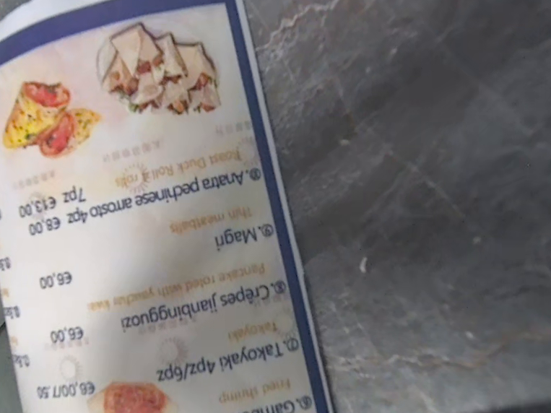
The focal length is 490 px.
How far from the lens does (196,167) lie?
110 millimetres

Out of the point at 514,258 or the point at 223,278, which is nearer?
the point at 514,258

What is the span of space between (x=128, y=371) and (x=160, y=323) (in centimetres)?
1.3

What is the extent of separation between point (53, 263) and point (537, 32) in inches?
4.05

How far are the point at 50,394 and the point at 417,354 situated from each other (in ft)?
0.28

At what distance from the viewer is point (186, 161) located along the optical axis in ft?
0.36

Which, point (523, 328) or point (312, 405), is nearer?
point (523, 328)

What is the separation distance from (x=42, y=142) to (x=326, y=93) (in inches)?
2.59

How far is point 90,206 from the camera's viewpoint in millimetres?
107

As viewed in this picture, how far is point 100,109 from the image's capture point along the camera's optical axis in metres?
0.11

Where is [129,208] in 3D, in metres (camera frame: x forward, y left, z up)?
(0.107, 0.034, 0.000)

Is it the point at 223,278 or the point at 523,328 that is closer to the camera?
the point at 523,328

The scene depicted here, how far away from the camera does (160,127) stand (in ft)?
0.36

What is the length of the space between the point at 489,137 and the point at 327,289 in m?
0.04

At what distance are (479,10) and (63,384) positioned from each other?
4.36 inches

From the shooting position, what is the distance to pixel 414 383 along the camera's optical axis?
0.10 m

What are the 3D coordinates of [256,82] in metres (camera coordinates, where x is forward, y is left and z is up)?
(0.116, 0.005, 0.027)

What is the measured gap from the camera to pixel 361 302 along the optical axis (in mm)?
106

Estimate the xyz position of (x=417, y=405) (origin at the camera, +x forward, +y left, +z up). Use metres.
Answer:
(0.100, -0.027, -0.037)

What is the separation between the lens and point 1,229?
0.373 ft

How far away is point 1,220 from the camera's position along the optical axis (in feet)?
0.37
